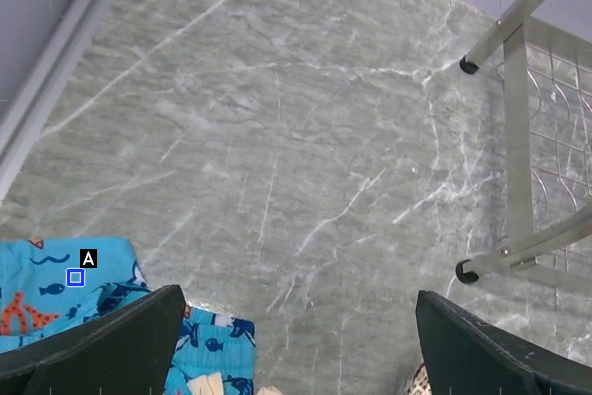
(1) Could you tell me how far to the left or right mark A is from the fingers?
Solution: left 16.7 centimeters
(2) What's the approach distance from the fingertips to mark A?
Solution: 8.7 centimeters
